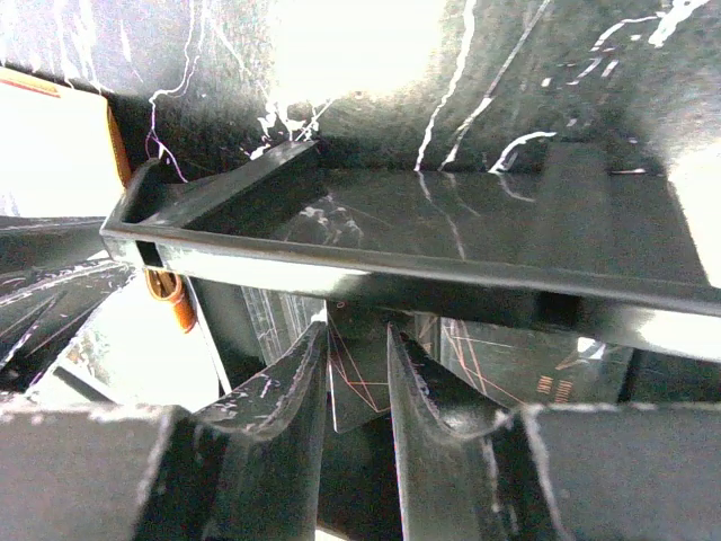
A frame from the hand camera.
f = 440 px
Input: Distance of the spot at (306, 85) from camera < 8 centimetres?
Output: no
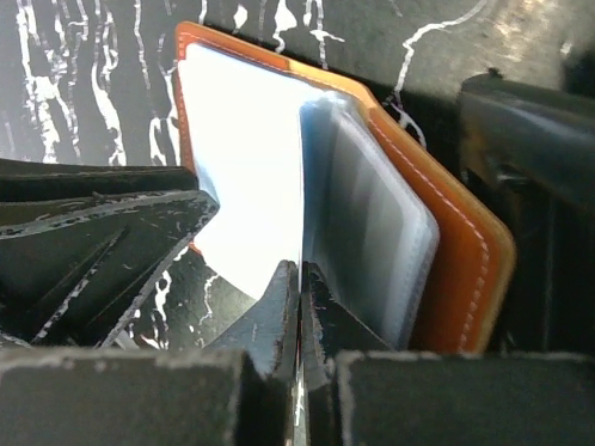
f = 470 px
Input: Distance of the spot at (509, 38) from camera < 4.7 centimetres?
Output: no
